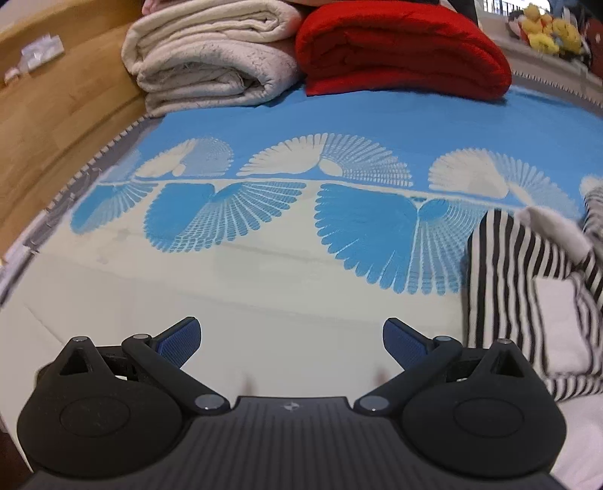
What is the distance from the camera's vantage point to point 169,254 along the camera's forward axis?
1.223 ft

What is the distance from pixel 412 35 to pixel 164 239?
0.696 m

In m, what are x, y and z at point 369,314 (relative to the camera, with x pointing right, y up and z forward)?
(0.074, -0.060, 0.260)

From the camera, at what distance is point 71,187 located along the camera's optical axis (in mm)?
658

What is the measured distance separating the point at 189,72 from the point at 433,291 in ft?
2.892

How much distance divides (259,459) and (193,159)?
60.9cm

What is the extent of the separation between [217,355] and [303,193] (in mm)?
252

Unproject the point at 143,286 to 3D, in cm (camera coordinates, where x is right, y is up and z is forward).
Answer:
(-20.2, -4.6, 34.2)

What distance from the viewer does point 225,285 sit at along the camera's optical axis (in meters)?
0.318

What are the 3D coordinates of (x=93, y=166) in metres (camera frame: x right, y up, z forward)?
(-0.642, 0.276, 0.713)

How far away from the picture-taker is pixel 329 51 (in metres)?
0.588

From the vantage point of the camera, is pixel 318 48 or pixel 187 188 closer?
pixel 187 188

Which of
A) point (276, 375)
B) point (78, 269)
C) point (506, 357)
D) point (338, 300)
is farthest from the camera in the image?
point (78, 269)

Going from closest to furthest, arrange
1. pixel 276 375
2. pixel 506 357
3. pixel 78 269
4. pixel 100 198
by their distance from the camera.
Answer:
1. pixel 506 357
2. pixel 276 375
3. pixel 78 269
4. pixel 100 198

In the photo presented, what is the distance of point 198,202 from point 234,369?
0.962ft

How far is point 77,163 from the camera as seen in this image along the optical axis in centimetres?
70.6

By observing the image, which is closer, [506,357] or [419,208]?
[506,357]

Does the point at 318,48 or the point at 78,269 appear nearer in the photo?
the point at 78,269

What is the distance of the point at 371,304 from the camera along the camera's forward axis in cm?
26.7

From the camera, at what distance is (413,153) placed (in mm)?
428

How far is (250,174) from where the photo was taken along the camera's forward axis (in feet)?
1.536

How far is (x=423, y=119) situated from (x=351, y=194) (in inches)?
12.25

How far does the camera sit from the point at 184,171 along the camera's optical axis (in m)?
0.531
